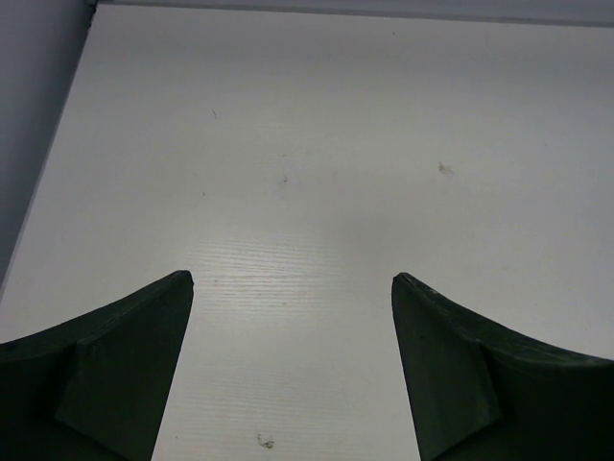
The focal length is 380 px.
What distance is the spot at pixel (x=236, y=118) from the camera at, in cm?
47.3
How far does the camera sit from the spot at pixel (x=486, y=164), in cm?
45.4
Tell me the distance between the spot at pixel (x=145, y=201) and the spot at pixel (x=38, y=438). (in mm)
392
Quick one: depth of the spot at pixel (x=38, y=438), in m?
0.068
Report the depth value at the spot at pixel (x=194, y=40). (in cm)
52.4
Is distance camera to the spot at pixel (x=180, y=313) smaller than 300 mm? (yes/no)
Yes
